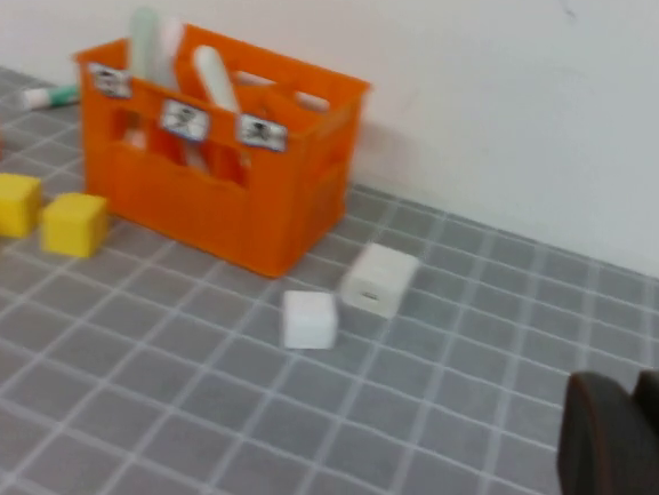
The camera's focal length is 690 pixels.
the white charger at x=376, y=282 breadth ... 4.5 cm
